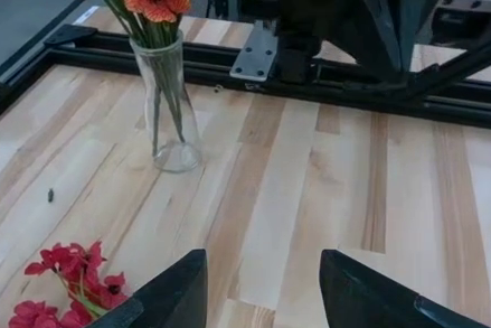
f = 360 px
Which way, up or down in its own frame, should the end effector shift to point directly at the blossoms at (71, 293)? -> In the end effector's frame, pointing straight at the blossoms at (71, 293) requires the gripper to move down.
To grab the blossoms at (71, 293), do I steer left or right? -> To center on the blossoms at (71, 293), the arm must translate left.
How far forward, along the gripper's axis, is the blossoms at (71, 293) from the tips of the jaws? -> The axial distance from the jaws to the blossoms at (71, 293) is 14.9 cm.
